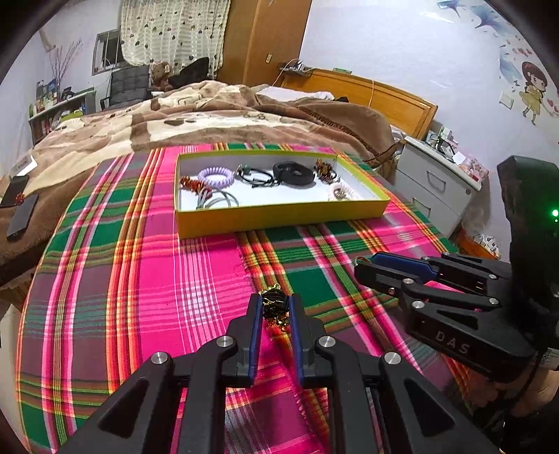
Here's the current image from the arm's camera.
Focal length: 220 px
The surface at (334, 229) to the surface at (318, 271), how far?
Options: 4.1 cm | 13.2 cm | 7.4 cm
7.4 cm
Which has the larger distance to the camera, the surface at (367, 101) or the surface at (318, 271)?
Options: the surface at (318, 271) | the surface at (367, 101)
the surface at (367, 101)
I want to know how far the surface at (361, 367) is from the camera.
Options: 6.4 cm | 9.2 cm
6.4 cm
Determine whether the surface at (128, 204) is positioned farther from the camera than the surface at (154, 120).
Options: Yes | No
No
Any idea how far the surface at (361, 367) is from the surface at (154, 120)?
Options: 54.7 cm | 98.5 cm
98.5 cm
What's the range from the camera to the surface at (317, 309)?
Options: 36.0 cm | 17.0 cm
17.0 cm
